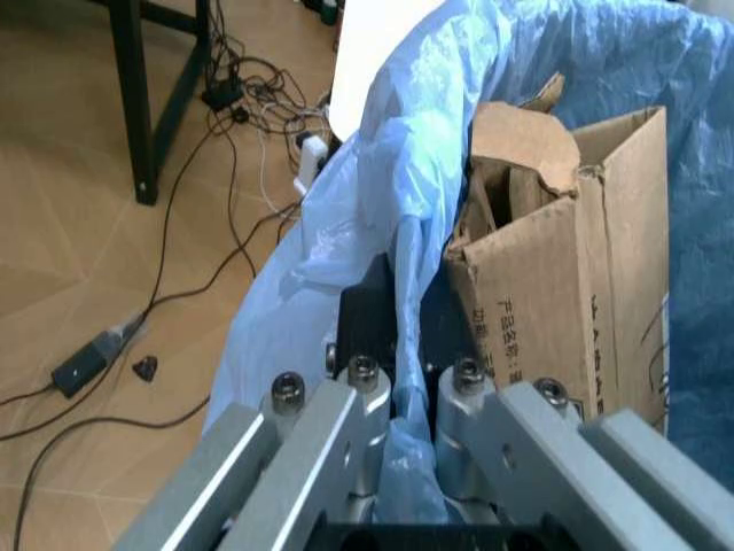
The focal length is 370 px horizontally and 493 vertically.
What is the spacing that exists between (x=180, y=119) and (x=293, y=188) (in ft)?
1.478

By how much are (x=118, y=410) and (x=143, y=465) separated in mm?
122

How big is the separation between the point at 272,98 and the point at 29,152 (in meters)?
0.869

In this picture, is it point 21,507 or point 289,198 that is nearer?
point 21,507

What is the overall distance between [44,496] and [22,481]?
0.050m

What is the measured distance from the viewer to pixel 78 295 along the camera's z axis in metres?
0.963

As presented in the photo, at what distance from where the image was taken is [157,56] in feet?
5.121

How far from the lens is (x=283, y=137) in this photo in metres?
1.540

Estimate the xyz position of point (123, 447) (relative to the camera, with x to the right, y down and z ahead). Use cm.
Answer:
(-54.2, 28.2, 82.3)

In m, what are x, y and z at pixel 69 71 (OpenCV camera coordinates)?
(-1.104, -0.577, 1.368)

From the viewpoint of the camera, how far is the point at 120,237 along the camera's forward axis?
3.559 feet

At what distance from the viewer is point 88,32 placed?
59.83 inches

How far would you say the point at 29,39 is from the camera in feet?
4.566

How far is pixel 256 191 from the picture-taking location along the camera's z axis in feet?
4.398

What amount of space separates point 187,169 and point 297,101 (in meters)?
0.610

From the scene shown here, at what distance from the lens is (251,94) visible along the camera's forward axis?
1618 mm

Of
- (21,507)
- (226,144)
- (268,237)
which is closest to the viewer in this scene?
(21,507)

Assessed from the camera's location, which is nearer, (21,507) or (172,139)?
(21,507)

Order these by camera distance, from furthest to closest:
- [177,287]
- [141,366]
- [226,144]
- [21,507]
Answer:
1. [226,144]
2. [177,287]
3. [141,366]
4. [21,507]

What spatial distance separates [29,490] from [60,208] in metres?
0.621

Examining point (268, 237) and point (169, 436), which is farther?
point (268, 237)

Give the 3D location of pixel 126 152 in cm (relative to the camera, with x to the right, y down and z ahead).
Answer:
(-81.6, -32.4, 125.6)

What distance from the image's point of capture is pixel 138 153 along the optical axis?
3.457 feet
